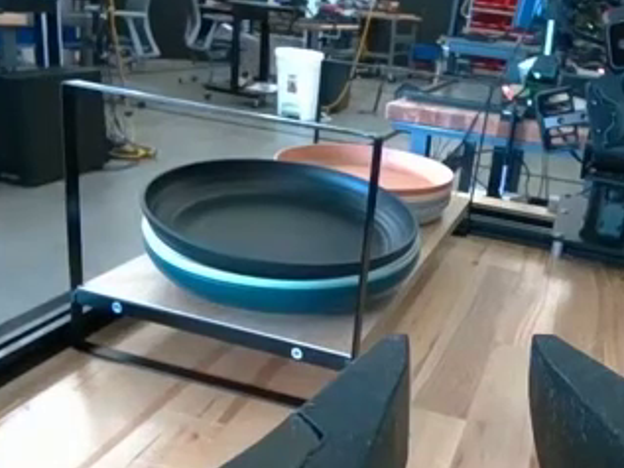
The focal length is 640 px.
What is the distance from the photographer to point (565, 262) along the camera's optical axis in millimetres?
684

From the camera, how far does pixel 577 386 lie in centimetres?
7.9

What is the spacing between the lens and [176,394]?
1.407 feet

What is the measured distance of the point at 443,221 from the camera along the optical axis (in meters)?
0.65

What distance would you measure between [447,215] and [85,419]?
408 mm

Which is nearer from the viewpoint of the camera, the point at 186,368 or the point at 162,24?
the point at 186,368

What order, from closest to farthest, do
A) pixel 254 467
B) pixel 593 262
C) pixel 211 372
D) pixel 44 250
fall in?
1. pixel 254 467
2. pixel 211 372
3. pixel 593 262
4. pixel 44 250

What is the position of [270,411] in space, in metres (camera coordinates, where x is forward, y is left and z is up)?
(0.411, 0.025, -0.113)

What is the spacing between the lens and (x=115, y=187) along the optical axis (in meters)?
3.86

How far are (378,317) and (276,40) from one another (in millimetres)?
4771

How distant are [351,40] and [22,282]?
301.2 centimetres

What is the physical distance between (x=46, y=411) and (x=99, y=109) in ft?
12.57

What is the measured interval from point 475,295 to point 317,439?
547 mm

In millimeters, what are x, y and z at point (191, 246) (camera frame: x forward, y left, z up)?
(408, 71, -8)

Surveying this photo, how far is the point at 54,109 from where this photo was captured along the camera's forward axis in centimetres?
385.0

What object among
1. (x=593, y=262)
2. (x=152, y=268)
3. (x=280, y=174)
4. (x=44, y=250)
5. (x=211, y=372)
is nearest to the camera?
(x=211, y=372)

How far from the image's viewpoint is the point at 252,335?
1.357ft

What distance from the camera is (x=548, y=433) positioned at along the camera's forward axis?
88 millimetres

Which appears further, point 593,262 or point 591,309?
point 593,262

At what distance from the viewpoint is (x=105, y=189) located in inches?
150.12

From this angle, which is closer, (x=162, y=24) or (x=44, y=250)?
(x=44, y=250)

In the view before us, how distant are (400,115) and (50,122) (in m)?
2.66

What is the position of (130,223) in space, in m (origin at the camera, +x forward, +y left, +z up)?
(3.353, 0.876, 0.049)
